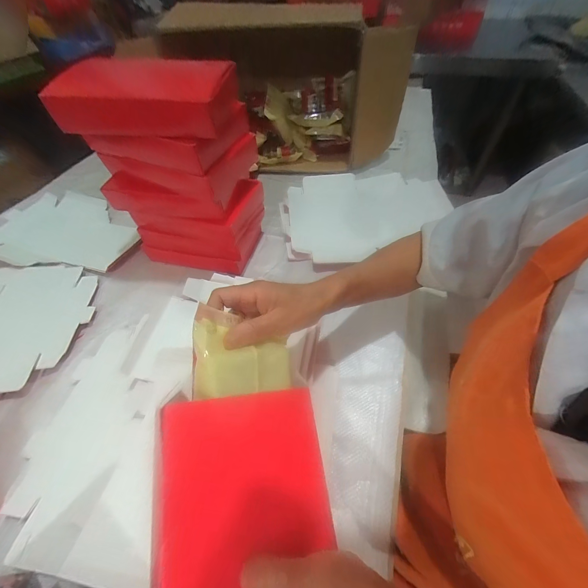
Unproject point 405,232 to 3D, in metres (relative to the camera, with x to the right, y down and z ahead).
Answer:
(0.315, -0.173, 0.767)

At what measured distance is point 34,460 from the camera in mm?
335

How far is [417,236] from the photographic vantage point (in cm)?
35.8

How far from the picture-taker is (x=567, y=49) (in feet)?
4.915

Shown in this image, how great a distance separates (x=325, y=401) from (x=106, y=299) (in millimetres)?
415

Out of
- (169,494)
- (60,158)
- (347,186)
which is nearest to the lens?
(169,494)

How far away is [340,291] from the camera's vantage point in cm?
28.5

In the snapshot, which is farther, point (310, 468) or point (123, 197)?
point (123, 197)

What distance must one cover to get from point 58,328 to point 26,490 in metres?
0.223

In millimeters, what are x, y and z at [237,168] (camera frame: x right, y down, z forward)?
(-100, -225, 489)

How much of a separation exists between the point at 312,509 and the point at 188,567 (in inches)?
3.90

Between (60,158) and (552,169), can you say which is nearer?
(552,169)

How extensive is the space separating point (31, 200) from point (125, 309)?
449 mm

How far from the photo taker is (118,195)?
431 mm

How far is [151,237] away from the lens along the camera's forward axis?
1.621 feet

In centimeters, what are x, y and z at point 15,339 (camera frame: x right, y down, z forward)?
(-43.2, 7.1, 42.9)

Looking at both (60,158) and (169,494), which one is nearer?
(169,494)

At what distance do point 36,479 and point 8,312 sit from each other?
293 mm

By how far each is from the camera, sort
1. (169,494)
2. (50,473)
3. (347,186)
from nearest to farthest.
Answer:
(169,494) < (50,473) < (347,186)

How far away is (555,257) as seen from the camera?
0.182 metres

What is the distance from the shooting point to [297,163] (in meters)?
0.729

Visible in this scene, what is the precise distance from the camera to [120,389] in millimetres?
381

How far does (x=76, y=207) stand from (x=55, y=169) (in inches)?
40.41
